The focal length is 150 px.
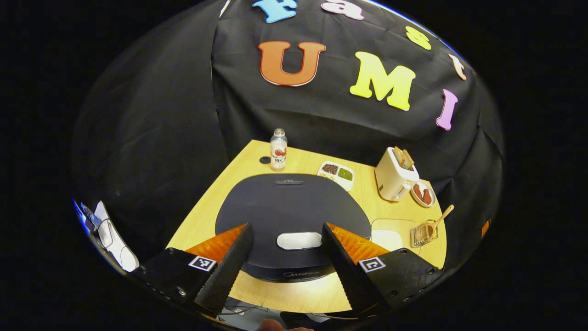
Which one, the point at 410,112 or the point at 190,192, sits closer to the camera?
the point at 410,112

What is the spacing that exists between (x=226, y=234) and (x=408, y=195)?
2.499 ft

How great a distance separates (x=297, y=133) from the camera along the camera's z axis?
28.98 inches

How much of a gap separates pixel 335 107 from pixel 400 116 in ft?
1.210

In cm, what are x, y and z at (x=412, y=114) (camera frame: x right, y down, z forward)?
(63.6, -31.9, 53.9)

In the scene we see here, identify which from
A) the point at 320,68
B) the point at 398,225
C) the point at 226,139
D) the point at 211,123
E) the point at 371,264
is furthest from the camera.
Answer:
the point at 226,139

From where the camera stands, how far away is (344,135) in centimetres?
70.2

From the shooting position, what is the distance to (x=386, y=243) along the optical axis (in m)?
0.334

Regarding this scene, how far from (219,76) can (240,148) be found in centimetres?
53.2

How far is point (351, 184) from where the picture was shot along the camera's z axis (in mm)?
542

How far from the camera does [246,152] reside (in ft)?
2.163

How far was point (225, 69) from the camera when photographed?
1.768 ft

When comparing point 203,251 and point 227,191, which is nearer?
point 203,251

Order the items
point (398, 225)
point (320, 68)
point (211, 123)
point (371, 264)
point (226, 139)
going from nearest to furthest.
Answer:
1. point (371, 264)
2. point (398, 225)
3. point (320, 68)
4. point (211, 123)
5. point (226, 139)

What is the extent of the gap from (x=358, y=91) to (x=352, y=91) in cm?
2.8

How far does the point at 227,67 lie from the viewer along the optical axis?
0.531 m

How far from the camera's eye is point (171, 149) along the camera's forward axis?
22.10 inches

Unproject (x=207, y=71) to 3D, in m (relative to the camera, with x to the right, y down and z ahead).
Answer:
(-0.445, -0.563, 0.505)

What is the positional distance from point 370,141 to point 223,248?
2.619ft

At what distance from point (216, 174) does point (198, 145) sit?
0.303m

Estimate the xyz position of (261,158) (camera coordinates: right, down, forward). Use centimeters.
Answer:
(-13.9, -4.3, 62.9)

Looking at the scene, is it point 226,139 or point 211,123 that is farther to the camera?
point 226,139

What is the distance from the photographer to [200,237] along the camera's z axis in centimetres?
32.7
